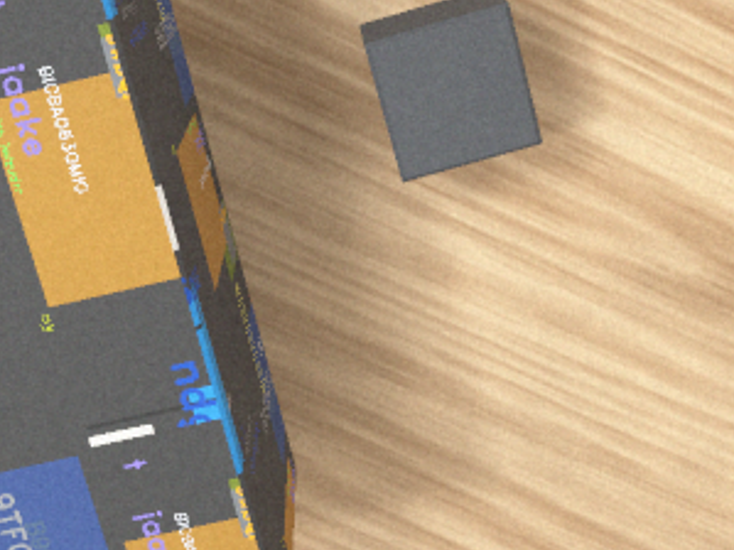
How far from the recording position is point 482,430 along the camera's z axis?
28.2cm

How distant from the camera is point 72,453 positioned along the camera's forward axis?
20.9 cm

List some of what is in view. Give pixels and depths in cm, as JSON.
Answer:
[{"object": "cube", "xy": [452, 82], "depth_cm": 23.1}]

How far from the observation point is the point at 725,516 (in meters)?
0.291

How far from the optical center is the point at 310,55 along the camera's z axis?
25.5 centimetres

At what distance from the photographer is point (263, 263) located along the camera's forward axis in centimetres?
26.9

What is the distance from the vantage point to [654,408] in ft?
0.925

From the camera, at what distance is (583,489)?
28.8 centimetres
